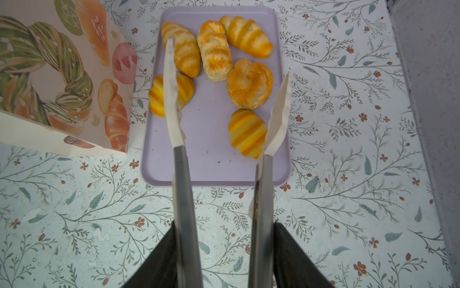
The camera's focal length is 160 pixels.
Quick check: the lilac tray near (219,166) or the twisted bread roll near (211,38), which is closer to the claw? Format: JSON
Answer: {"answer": "lilac tray"}
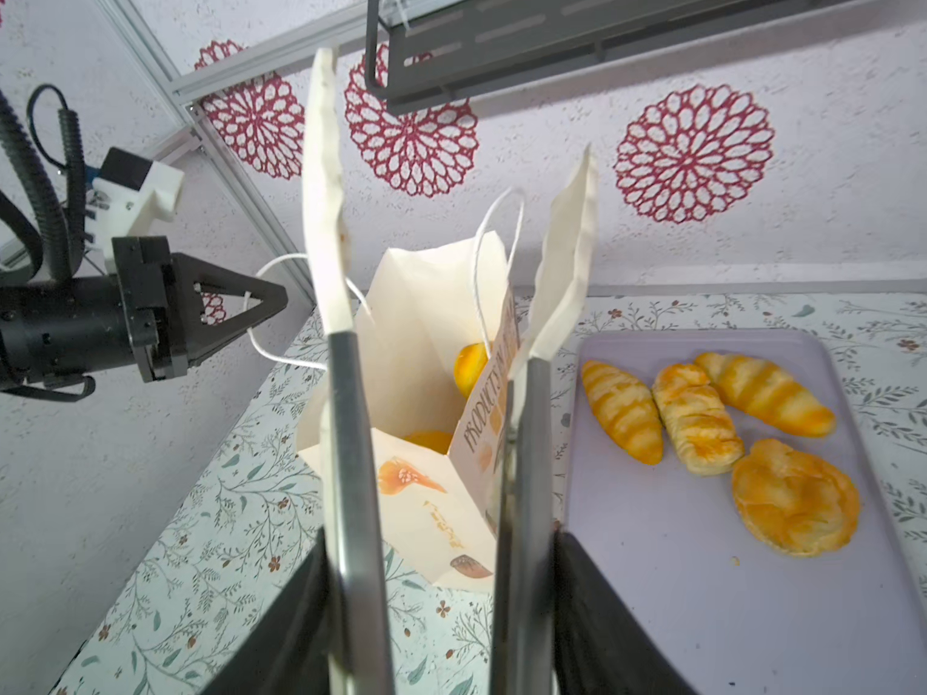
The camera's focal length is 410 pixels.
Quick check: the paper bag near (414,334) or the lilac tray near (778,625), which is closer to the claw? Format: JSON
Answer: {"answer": "paper bag"}
